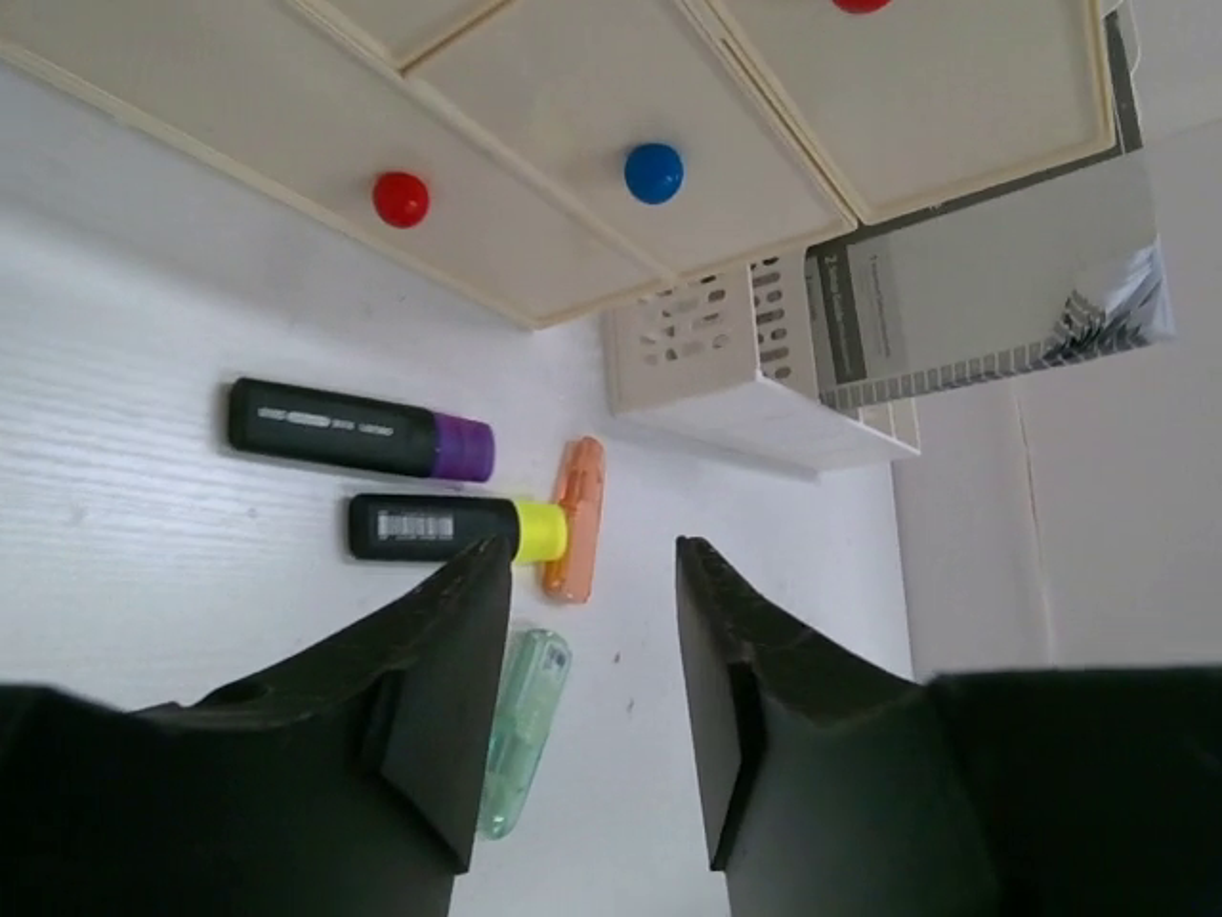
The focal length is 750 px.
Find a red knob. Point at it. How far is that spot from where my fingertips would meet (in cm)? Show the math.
Where the fingertips would meet: at (587, 551), depth ≈ 14.9 cm
Red knob: at (401, 195), depth ≈ 24.9 cm
Ahead = object depth - fingertip depth = 24.9 - 14.9 = 10.0 cm
Right of the fingertips ≈ -6.6 cm
Down from the fingertips ≈ -10.8 cm
Distance = √(ahead² + right² + down²) = √(10.0² + (-6.6)² + (-10.8)²) = 16.1 cm
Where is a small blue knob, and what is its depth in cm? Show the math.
Pixel: (655, 163)
Edge pixels: (653, 144), (653, 203)
Size in the image = 203 - 144 = 59 px
Real size ≈ 1.8 cm
Depth = focal length × real size / size in the image = 750 × 1.8 / 59 = 22.9 cm
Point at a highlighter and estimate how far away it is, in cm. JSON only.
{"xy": [392, 526], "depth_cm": 26.6}
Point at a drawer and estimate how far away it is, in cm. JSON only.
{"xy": [562, 85], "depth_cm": 20.9}
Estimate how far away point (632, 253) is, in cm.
29.4
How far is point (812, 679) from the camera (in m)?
0.076
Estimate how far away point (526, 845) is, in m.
0.311
